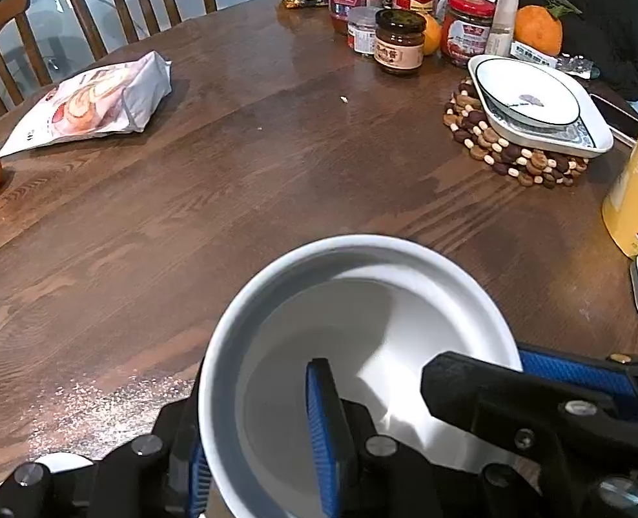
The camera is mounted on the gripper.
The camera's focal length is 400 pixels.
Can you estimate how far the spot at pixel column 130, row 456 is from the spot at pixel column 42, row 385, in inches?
roughly 9.0 inches
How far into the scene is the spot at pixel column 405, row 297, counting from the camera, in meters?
Roughly 0.117 meters from the viewpoint.
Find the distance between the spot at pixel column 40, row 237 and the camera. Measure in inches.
Somewhere near 12.0 inches.
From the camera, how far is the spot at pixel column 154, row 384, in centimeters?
It's 23.1 centimeters away.
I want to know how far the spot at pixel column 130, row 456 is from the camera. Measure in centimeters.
Its depth is about 6.8 centimeters.
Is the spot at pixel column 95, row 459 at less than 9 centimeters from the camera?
Nope.
